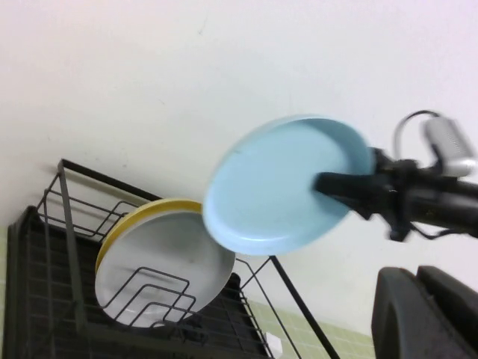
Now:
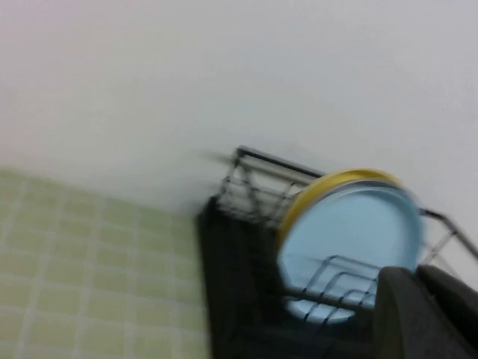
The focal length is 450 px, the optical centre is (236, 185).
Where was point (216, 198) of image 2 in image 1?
[36, 209]
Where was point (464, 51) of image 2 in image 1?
[291, 98]
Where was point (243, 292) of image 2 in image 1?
[43, 318]
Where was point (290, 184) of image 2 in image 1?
[118, 202]
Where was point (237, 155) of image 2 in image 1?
[61, 167]
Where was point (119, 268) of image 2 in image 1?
out of view
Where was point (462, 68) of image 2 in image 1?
[288, 113]
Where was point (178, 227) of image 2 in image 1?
out of view
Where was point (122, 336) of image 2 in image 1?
out of view
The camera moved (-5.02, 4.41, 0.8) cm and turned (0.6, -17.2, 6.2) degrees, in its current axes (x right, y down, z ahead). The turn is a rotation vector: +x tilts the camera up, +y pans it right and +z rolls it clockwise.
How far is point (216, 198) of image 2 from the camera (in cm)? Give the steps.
Same point in image 1: (36, 209)
Lens distortion: small
Corrected for the turn = (36, 209) rotated by (-0.6, 17.2, -6.2) degrees = (186, 224)
Parallax in x = 186 - 216 = -30 px
Pixels from centre = 186 - 236 = -50 px
Depth = (focal length * move right - pixels from centre * move ahead) / parallax = (450 * (-5.02) - (-50) * 0.8) / (-30) = (-2259 - (-40)) / (-30) = -2219 / (-30) = 74.0 cm
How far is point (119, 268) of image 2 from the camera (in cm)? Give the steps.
Same point in image 1: out of view, so can't triangulate
Estimated depth: about 55.7 cm
